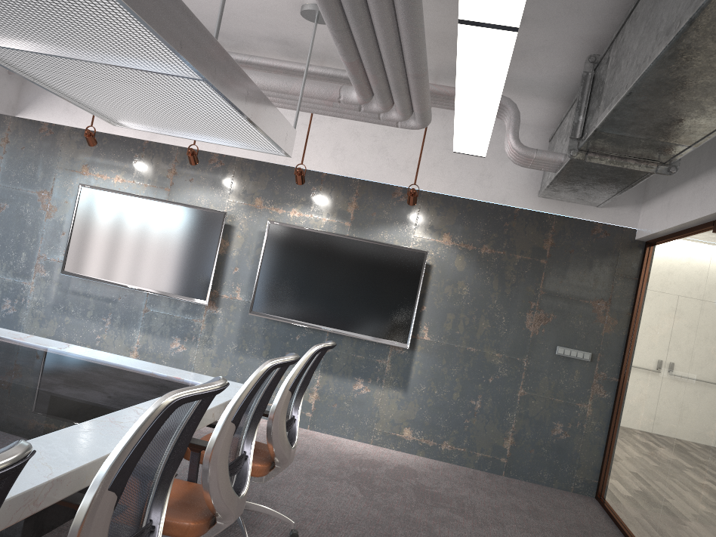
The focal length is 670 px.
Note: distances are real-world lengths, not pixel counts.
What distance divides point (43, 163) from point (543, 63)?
17.1 feet

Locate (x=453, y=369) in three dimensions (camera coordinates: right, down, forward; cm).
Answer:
(92, 98, 646)

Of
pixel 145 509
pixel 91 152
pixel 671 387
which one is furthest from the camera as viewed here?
pixel 91 152

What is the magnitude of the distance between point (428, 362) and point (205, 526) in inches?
158

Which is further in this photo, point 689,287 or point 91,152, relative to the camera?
point 91,152

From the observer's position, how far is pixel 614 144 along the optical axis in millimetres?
4168

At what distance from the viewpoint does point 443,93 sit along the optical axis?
17.4 feet

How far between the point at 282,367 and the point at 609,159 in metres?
2.74

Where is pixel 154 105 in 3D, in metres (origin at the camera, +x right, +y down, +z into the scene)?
(-1.22, -0.98, 4.02)

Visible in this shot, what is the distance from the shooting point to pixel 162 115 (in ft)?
14.0

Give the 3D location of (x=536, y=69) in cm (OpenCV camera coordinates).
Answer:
(134, -149, 504)

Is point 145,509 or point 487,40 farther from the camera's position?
point 487,40

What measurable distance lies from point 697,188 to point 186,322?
478 cm

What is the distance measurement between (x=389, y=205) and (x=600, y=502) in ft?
11.0

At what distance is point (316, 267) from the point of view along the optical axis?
21.5ft

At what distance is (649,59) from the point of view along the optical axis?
2.91m

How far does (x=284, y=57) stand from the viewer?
19.6ft

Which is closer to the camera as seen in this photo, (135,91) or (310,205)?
(135,91)

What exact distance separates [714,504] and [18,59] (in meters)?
4.57

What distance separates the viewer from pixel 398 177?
6.62 meters

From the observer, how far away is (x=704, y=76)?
2.88m

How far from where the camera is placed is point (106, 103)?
14.0 ft

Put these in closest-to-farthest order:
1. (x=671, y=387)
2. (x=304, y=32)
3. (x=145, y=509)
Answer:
(x=145, y=509)
(x=671, y=387)
(x=304, y=32)
